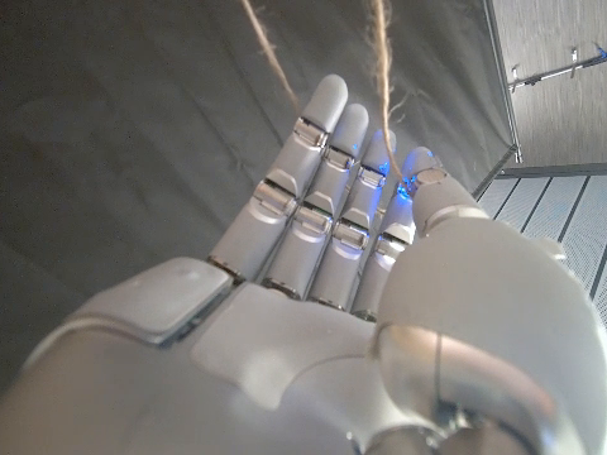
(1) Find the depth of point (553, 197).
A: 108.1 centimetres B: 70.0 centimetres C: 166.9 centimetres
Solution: C
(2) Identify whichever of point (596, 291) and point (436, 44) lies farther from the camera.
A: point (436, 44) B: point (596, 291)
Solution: B
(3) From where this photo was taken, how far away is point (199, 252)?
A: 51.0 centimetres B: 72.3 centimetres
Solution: A
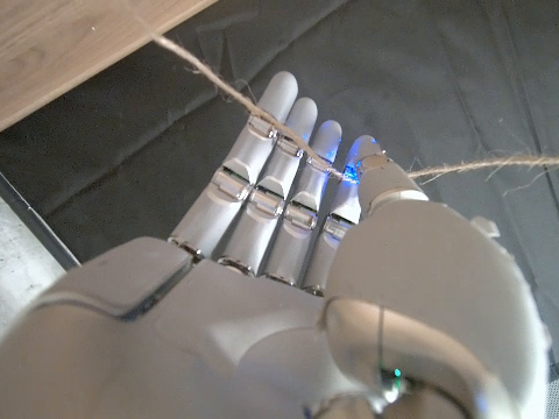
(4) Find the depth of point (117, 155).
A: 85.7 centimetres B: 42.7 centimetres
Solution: B
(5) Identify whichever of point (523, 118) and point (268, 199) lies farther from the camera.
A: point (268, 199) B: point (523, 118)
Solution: B
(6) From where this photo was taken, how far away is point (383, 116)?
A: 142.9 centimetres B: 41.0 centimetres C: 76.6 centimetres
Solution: B
